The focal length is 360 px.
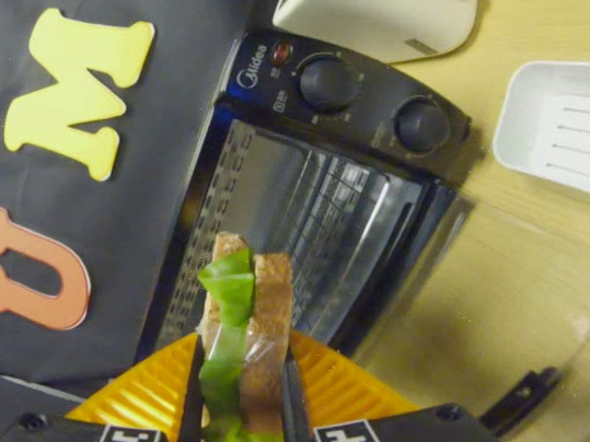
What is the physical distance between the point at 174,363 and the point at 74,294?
0.762 m

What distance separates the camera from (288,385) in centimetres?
10.3

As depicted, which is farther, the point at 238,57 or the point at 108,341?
the point at 108,341

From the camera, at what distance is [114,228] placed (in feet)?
2.203

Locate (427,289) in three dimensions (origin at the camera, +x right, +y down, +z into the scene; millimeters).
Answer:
(105, 61, 259)

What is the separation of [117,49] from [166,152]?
0.861 ft

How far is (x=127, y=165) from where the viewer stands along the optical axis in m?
0.637

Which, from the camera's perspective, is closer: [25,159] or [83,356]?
[25,159]

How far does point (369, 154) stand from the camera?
8.89 inches

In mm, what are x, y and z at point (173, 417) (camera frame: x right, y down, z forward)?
(-29, 62, 78)

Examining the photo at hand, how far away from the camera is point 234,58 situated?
0.180 metres

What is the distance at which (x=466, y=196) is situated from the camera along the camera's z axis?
0.249 metres

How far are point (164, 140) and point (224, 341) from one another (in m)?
0.603

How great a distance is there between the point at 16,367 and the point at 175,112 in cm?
93.8

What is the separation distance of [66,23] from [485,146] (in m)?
0.767

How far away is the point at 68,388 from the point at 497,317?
1075mm

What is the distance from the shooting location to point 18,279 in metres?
0.655

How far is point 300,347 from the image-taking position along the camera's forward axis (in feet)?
0.426

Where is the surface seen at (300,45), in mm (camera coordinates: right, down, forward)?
(7, -115, 183)

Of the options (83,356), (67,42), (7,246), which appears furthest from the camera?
(83,356)

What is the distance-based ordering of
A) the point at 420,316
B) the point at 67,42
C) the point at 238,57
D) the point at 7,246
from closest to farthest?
the point at 238,57 < the point at 420,316 < the point at 67,42 < the point at 7,246

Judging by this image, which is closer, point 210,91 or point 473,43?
point 473,43

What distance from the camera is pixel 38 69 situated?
524mm
